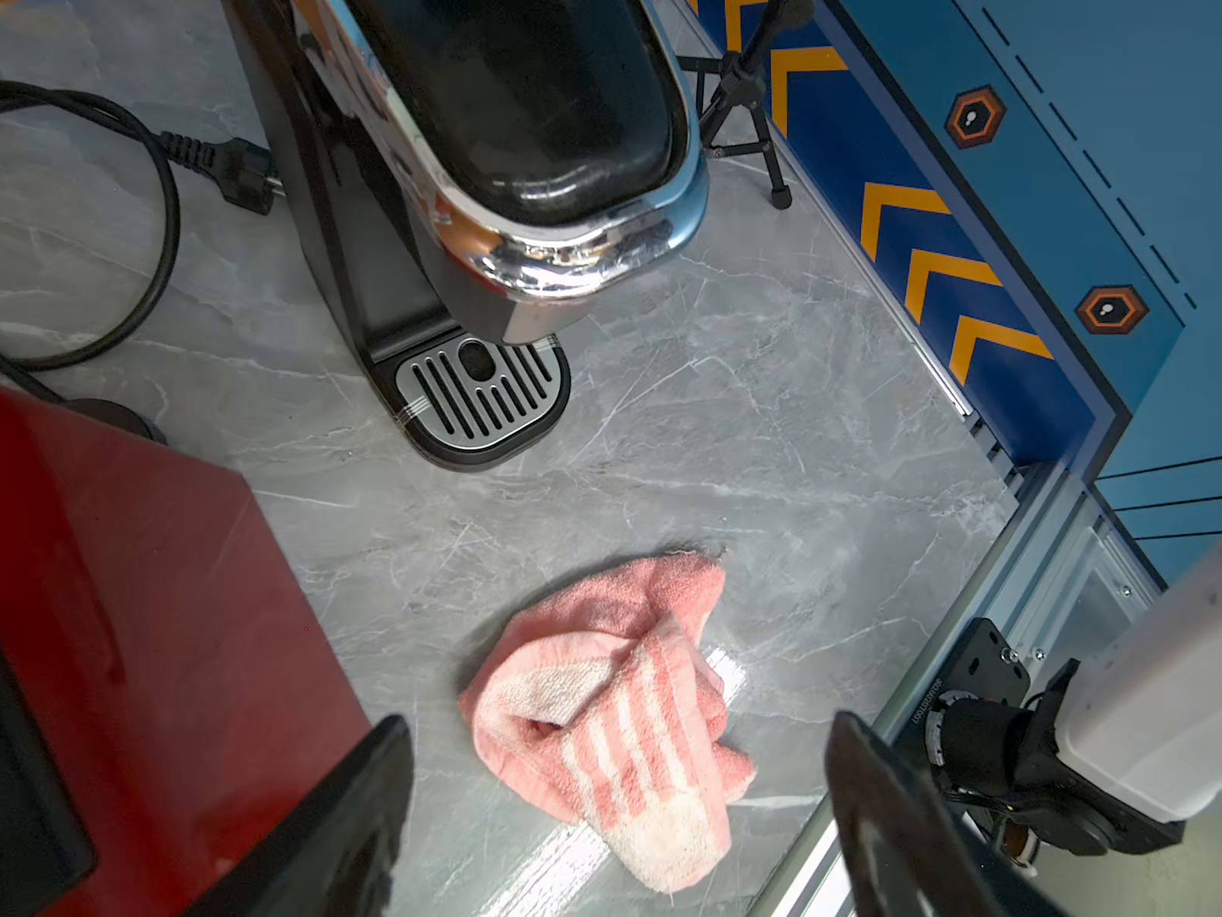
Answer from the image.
Q: Hey, how wide's the pink striped towel?
[1] 0.084 metres
[2] 0.047 metres
[3] 0.152 metres
A: [3]
